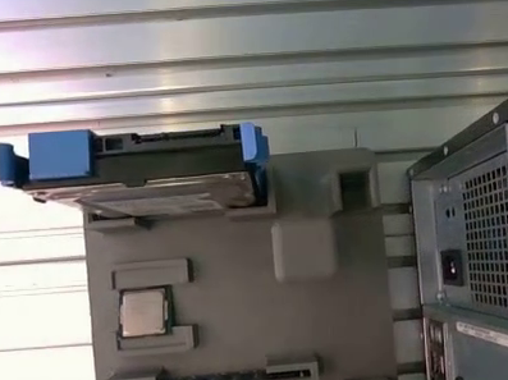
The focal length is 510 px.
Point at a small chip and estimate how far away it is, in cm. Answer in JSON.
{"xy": [143, 311], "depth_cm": 35.7}
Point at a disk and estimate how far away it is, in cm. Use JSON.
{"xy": [143, 173], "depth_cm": 22.3}
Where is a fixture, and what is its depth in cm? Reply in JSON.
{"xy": [241, 311], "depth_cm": 36.7}
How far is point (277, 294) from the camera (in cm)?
36.9
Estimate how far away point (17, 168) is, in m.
0.217
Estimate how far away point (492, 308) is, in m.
0.282
